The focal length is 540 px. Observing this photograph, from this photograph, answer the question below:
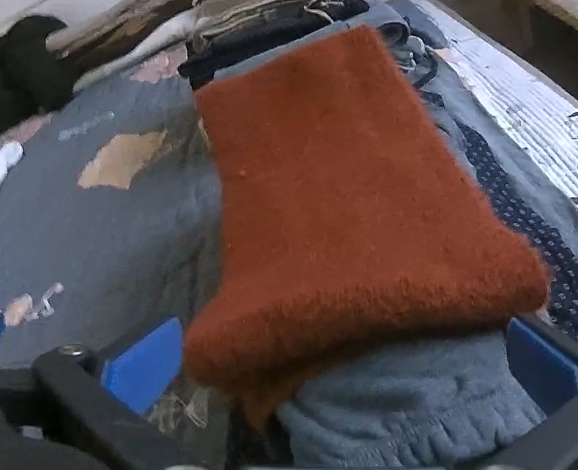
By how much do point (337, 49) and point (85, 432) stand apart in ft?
1.469

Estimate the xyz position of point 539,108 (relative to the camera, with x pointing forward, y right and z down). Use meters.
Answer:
(0.715, 0.361, -0.181)

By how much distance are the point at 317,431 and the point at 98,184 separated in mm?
832

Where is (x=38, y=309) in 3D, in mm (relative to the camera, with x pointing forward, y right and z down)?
(713, -356, 109)

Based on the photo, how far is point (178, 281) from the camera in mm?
638

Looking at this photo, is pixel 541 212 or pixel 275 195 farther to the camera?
pixel 541 212

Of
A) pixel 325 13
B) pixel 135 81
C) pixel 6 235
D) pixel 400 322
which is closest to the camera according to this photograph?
pixel 400 322

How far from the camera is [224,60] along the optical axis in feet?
2.452

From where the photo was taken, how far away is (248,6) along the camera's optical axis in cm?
75.2

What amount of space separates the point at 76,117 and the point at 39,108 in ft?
0.917

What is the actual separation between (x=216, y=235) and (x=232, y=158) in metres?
0.245

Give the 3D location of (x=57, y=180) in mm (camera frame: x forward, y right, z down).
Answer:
(1060, -483, -104)

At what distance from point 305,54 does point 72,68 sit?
4.263 ft

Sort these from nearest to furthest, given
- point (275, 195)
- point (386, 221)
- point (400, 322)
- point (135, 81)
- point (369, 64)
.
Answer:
1. point (400, 322)
2. point (386, 221)
3. point (275, 195)
4. point (369, 64)
5. point (135, 81)

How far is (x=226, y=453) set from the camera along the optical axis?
1.390 ft

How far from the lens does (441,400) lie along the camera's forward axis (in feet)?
0.762

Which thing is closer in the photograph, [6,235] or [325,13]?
[325,13]

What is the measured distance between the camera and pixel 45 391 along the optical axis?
0.083 meters

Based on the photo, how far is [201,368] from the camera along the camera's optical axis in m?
0.286

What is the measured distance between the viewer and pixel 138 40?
1.535 meters

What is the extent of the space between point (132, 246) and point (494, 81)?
0.620m

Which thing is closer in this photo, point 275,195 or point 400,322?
point 400,322

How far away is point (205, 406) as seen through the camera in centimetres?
47.2
